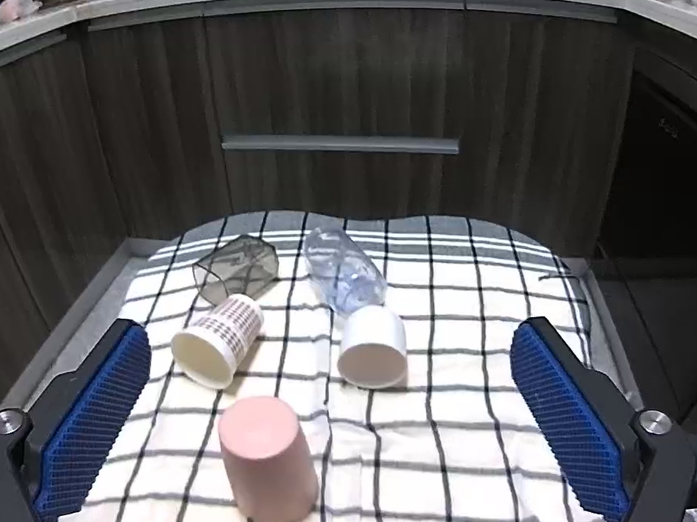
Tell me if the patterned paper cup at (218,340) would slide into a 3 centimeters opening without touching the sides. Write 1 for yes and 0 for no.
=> 0
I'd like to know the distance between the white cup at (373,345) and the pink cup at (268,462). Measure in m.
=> Approximately 0.169 meters.
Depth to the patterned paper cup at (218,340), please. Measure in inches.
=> Approximately 17.0 inches.
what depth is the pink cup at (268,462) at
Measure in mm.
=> Approximately 277 millimeters.
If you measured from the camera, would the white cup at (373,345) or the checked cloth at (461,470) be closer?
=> The checked cloth.
